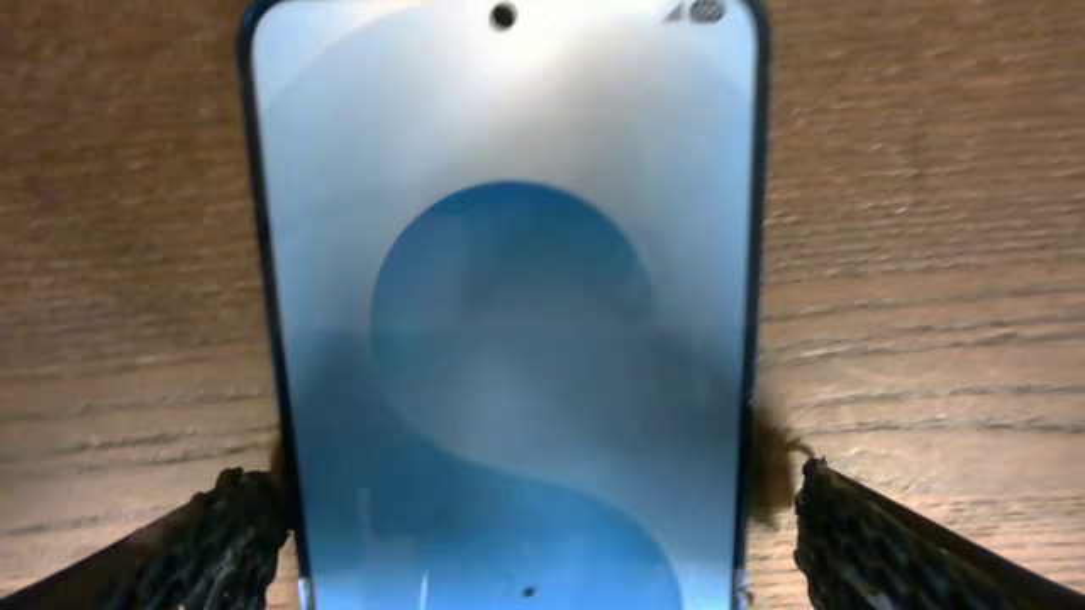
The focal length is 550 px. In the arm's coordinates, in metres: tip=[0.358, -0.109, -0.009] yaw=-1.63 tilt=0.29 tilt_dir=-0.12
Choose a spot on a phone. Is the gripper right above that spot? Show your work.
Phone: pixel (506, 144)
Going straight down, the gripper lands at: (537, 489)
Gap right in the picture: about -0.007 m
Gap up in the picture: about 0.060 m
Picture right, in the arm's axes = (cos(yaw), sin(yaw)) = (cos(-1.63), sin(-1.63)) = (-0.059, -0.998)
Picture up, in the arm's axes = (-sin(yaw), cos(yaw)) = (0.998, -0.059)
Move = gap right * picture right + gap up * picture up = -0.007 * (-0.059, -0.998) + 0.060 * (0.998, -0.059) = (0.060, 0.003) m
Goal = tip + move = (0.358, -0.109) + (0.060, 0.003) = (0.418, -0.106) m
Distance to move = sqrt(0.060^2 + 0.003^2) = 0.060 m
Lined up (within 0.02 m)? 0.060 >= 0.02, so no
